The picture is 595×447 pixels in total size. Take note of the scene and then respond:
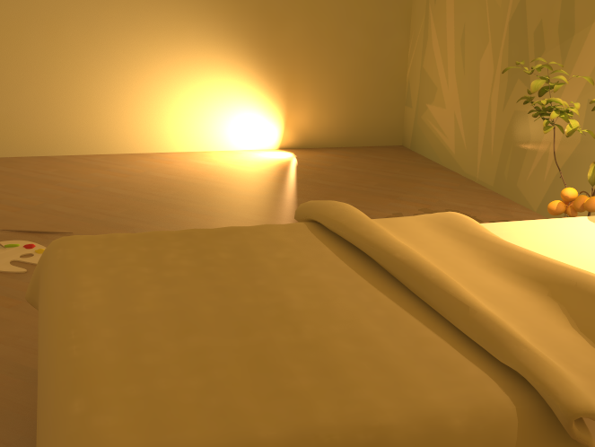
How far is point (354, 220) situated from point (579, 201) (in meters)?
1.14

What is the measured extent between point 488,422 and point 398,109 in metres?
4.21

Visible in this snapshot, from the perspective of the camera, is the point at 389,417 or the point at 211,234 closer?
the point at 389,417

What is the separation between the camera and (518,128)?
161 inches

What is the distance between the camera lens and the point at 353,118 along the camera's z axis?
5280mm

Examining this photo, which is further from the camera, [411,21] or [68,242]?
[411,21]

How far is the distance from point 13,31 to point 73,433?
3771 millimetres

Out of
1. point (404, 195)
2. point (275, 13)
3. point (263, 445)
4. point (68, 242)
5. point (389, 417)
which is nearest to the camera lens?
point (263, 445)

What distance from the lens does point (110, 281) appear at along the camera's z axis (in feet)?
5.96

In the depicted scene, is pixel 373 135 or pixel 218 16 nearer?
pixel 218 16

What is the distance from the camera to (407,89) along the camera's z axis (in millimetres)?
5310

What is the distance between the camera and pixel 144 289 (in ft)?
5.82

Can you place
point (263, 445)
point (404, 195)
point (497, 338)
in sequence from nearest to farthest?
point (263, 445) < point (497, 338) < point (404, 195)

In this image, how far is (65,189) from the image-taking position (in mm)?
4080

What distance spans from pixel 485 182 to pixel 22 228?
245cm

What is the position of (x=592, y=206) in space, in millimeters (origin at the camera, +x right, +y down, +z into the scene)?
(1042, -59, 2782)

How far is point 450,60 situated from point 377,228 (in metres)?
2.95

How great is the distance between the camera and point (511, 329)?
151cm

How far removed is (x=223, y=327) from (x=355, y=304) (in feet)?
1.00

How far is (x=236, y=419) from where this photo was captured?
4.20 ft

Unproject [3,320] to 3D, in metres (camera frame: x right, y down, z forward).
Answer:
(-0.94, 0.31, 2.59)

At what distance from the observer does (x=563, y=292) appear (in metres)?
1.74

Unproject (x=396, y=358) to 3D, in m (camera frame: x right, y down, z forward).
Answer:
(0.18, 0.25, 1.50)
